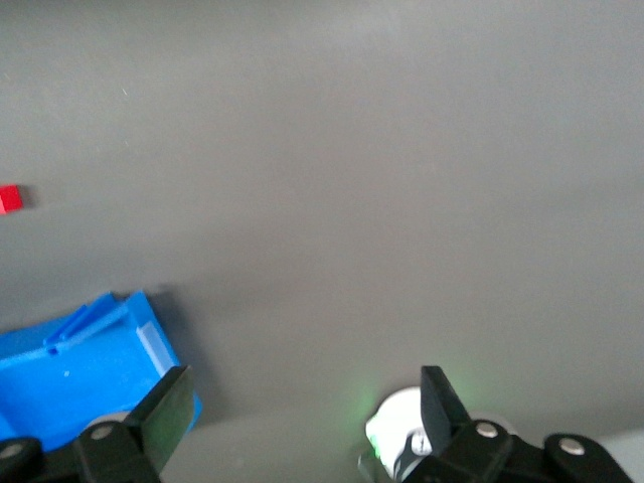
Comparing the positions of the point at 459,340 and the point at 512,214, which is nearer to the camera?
the point at 512,214

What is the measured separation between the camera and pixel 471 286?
67.9 centimetres

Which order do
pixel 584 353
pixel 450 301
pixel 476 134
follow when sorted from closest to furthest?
pixel 476 134, pixel 450 301, pixel 584 353

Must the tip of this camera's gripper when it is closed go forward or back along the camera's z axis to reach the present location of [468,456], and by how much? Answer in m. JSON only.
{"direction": "back", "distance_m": 0.071}

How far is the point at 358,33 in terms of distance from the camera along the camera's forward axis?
1.733 ft

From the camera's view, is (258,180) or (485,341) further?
(485,341)

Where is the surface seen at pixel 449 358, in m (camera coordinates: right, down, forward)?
(0.235, 0.218, 0.730)

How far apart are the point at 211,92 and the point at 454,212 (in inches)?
16.17

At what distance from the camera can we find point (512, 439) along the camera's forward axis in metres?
0.102

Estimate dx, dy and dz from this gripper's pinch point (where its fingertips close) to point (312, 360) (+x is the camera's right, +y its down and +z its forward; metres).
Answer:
(-0.011, 0.155, 0.546)

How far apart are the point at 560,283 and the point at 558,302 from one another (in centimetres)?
4.0

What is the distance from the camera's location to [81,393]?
0.681 meters

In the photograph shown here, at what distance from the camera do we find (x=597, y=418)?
32.07 inches

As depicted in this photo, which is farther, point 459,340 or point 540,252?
point 459,340

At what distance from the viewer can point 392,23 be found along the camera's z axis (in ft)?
1.728

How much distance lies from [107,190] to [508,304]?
693 mm

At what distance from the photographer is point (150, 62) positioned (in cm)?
52.2

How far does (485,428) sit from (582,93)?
2.109ft

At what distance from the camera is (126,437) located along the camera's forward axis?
0.344ft

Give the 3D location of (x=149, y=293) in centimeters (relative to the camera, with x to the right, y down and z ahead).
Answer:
(-28.9, 8.3, 63.9)

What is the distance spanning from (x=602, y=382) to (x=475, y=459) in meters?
0.896

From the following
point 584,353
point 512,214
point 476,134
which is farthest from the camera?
point 584,353

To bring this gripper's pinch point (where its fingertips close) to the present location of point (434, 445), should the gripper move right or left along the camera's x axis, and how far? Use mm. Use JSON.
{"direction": "right", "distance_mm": 48}

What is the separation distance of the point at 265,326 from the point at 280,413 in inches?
7.75

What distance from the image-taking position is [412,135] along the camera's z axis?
58.1 cm

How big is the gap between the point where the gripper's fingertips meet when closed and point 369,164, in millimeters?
471

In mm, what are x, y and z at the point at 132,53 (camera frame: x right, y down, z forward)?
(-258, -254, 517)
